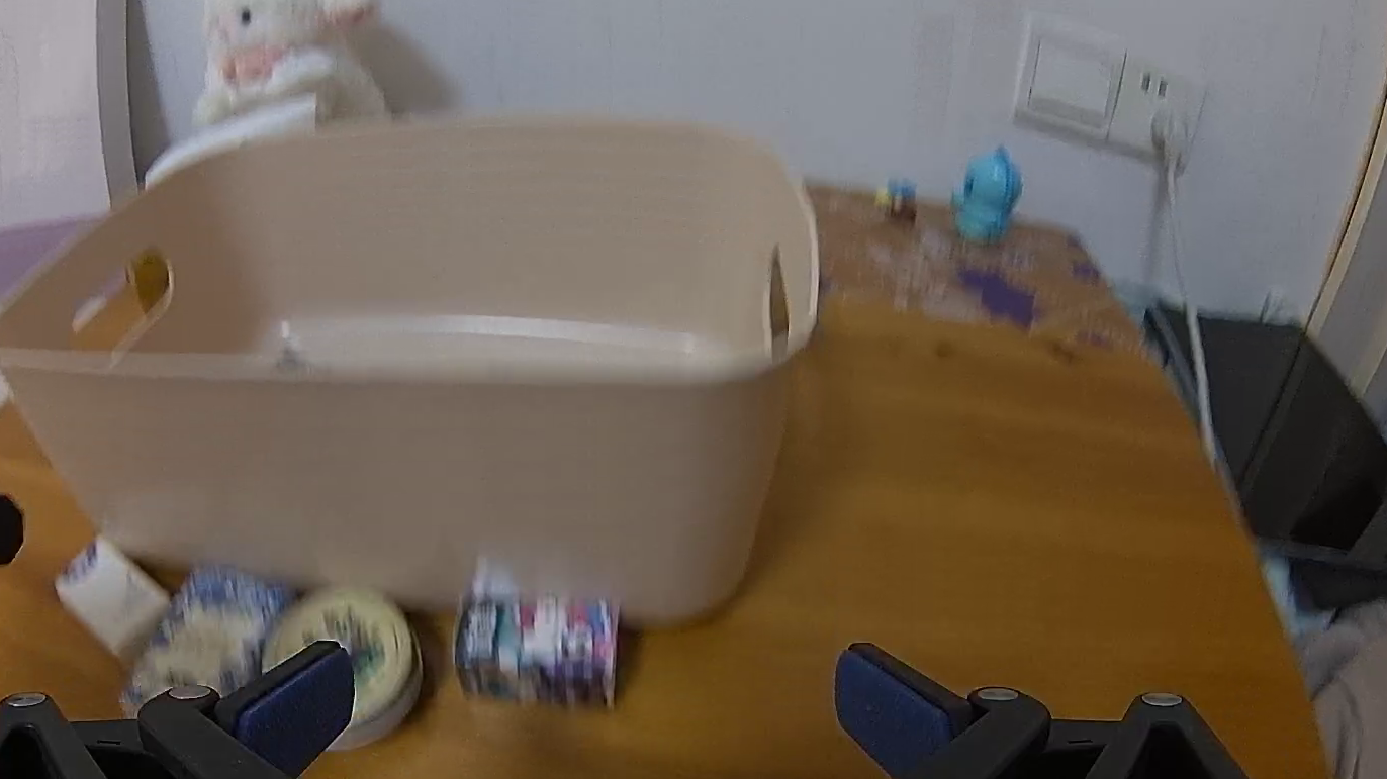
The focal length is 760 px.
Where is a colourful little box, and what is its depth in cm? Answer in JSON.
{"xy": [537, 643], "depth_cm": 22.8}
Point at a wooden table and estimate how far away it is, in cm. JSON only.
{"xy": [964, 494], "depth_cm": 30.5}
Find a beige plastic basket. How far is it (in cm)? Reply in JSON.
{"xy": [429, 413], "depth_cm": 18.0}
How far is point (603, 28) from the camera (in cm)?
51.3
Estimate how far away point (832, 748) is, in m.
0.223
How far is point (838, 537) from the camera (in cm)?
29.0
